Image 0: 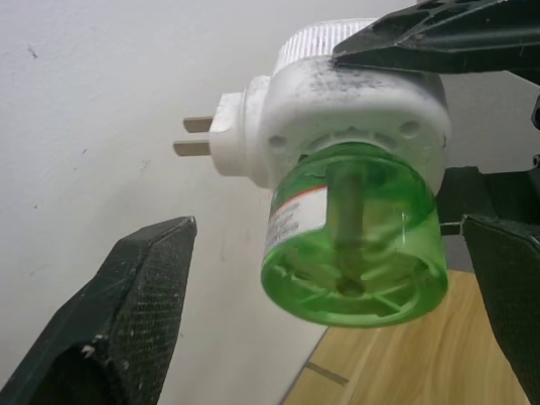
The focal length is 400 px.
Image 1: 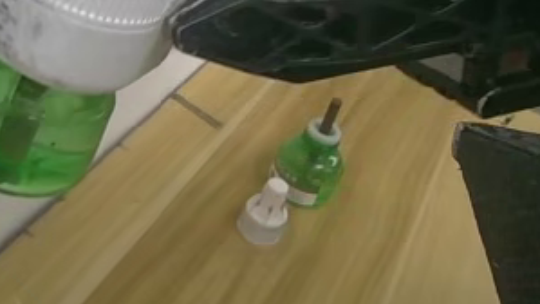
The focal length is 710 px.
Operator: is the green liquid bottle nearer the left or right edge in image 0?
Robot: right
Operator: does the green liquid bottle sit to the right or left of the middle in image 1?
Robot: left
